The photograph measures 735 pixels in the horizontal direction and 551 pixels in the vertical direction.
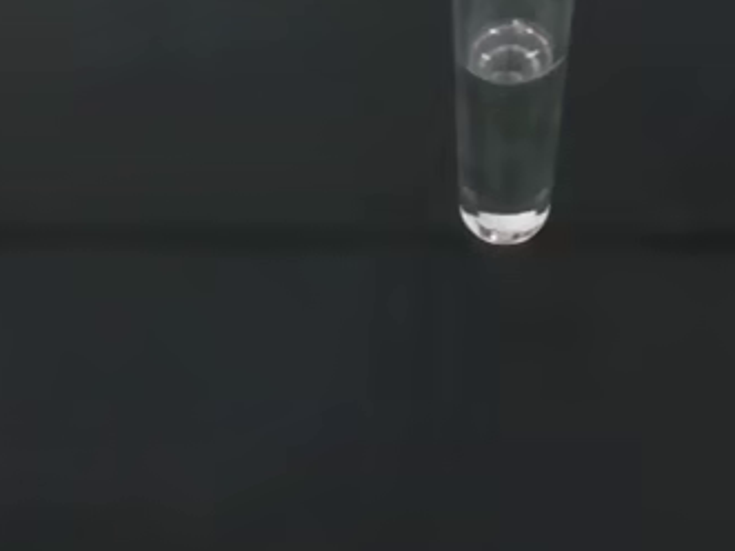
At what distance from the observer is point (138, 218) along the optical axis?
60.9cm

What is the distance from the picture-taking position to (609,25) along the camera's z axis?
2.288ft

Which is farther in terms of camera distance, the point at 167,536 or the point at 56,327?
the point at 56,327

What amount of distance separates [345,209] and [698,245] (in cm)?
15.5

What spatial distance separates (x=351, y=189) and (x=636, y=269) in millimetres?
134

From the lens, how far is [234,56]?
2.272 ft

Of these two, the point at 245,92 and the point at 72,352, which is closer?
the point at 72,352

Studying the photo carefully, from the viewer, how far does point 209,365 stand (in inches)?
21.47

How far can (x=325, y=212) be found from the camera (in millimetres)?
607

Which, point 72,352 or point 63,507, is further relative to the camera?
point 72,352

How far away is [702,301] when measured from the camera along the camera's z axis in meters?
0.56

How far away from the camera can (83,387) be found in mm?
540

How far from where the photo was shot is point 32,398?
0.54m

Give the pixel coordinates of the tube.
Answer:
(509,121)

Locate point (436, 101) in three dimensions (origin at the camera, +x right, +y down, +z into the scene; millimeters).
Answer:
(34, -86, 660)

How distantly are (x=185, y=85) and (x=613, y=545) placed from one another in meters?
0.33

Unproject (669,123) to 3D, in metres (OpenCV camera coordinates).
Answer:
(0.142, -0.072, 0.639)

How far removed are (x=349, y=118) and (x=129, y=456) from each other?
0.708ft
